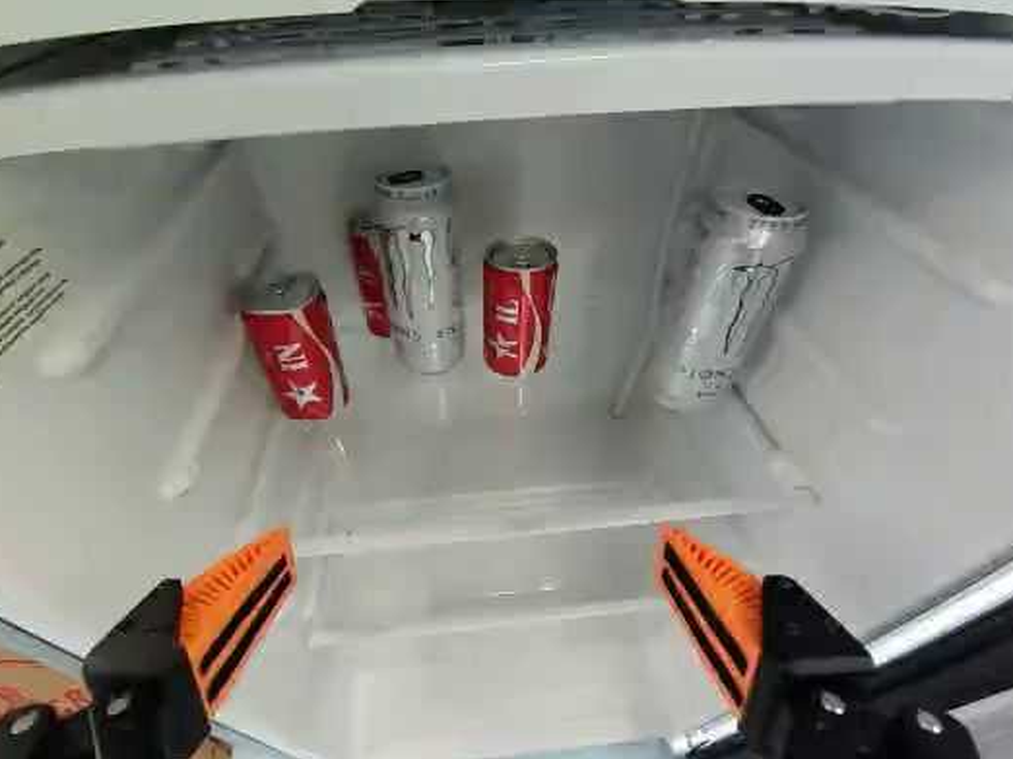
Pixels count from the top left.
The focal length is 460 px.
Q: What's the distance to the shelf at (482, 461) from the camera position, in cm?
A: 55.2 centimeters
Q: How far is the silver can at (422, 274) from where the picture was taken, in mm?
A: 340 millimeters
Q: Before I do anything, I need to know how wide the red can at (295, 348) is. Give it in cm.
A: 5.6 centimeters
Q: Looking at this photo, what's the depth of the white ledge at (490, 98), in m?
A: 0.138 meters
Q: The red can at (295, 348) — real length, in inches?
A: 4.3 inches
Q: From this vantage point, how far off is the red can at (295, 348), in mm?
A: 322 millimeters
